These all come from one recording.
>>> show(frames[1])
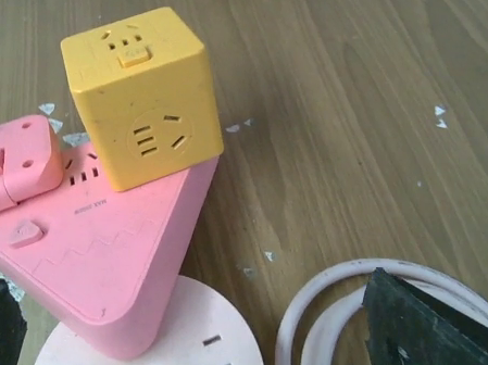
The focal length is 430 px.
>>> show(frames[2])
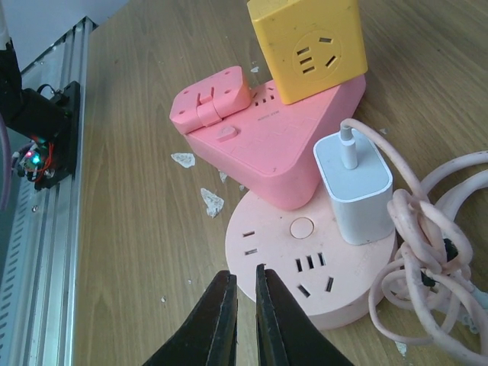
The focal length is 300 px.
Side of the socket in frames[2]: right.
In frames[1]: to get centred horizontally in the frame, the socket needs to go right.
